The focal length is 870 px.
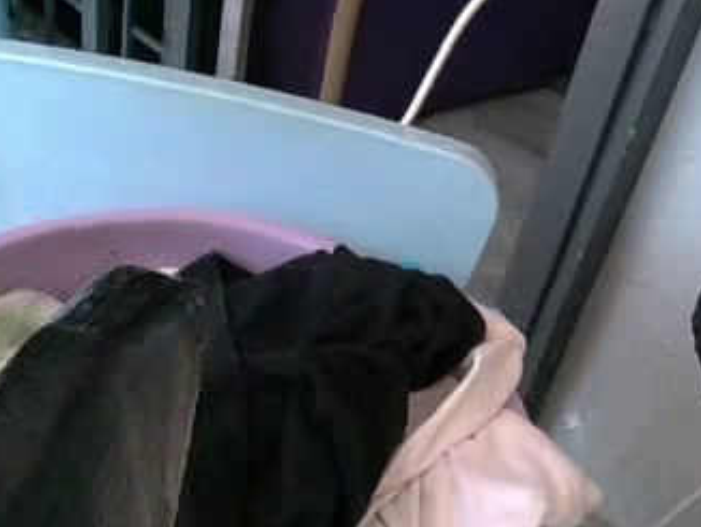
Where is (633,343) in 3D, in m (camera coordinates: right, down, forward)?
(0.299, 0.084, 0.913)

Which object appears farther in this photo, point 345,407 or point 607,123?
point 607,123

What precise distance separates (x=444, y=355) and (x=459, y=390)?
0.023m

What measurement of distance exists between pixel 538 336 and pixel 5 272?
62.7 centimetres

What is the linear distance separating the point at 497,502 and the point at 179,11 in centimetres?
105.2

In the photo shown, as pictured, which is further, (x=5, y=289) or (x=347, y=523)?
(x=5, y=289)

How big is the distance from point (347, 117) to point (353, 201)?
49 millimetres

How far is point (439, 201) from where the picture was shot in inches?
20.18

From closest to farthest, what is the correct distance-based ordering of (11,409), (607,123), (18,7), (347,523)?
(11,409), (347,523), (607,123), (18,7)

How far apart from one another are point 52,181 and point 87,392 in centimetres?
49.0

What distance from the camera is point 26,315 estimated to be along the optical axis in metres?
0.455

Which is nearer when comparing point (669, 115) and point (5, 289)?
point (5, 289)

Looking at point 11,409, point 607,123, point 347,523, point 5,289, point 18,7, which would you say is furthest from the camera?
point 18,7

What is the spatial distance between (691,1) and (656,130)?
0.132 meters

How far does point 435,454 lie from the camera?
372mm

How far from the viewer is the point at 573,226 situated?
0.870 meters

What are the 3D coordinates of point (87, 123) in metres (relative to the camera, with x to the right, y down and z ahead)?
(-0.154, -0.082, 0.515)

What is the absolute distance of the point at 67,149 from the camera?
52.2cm

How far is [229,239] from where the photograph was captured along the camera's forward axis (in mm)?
500

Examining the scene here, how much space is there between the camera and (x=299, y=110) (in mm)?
504

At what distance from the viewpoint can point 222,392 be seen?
345mm

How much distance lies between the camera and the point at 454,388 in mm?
406

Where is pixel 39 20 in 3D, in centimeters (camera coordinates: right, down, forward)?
(-54.0, -42.3, 152.6)
